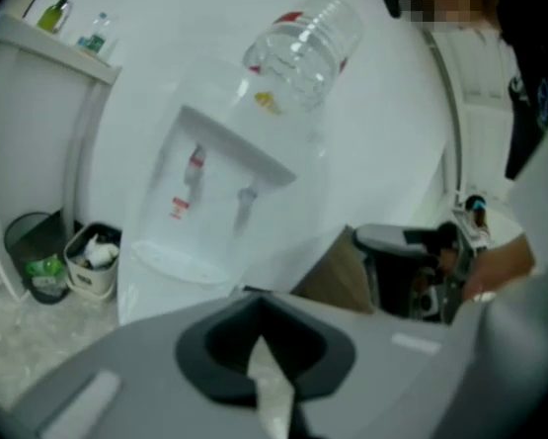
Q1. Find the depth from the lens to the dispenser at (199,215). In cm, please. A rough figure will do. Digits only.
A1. 30

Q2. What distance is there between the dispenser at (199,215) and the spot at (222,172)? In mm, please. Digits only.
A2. 106

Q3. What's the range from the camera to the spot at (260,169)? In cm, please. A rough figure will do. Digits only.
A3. 29

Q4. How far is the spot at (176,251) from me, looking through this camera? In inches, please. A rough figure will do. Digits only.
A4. 12

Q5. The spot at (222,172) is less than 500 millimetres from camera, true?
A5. Yes.

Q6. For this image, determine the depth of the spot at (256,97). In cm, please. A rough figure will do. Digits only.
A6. 21

